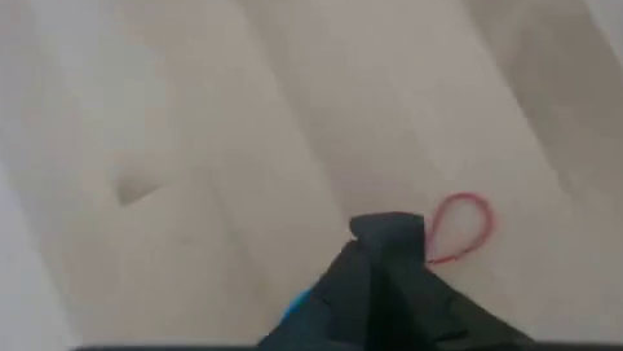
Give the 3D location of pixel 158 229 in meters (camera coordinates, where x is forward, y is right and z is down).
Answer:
(0.197, -0.071, 0.025)

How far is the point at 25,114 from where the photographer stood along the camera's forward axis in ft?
0.691

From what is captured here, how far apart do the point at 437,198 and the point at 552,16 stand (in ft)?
0.314

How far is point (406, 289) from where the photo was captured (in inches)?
2.95

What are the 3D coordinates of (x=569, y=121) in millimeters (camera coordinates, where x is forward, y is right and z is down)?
(179, 113, -24)

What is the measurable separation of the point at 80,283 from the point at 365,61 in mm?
168

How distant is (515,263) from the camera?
176mm

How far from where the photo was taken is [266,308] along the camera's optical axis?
188mm

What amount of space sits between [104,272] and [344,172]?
122mm

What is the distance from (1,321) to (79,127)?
0.100 m

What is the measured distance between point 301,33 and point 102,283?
0.149 meters

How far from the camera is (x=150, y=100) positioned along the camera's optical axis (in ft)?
0.667

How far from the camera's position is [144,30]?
0.679ft

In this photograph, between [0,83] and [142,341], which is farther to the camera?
[0,83]

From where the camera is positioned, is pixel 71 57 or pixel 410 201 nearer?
pixel 410 201

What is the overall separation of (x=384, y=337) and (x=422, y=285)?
19 mm

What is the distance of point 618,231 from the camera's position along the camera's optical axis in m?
0.172

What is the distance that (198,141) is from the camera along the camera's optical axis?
7.83 inches

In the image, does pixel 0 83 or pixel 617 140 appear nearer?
pixel 617 140

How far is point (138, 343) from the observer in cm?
19.3

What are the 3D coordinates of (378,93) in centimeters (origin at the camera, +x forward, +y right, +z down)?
(19.1, 3.0, -3.7)
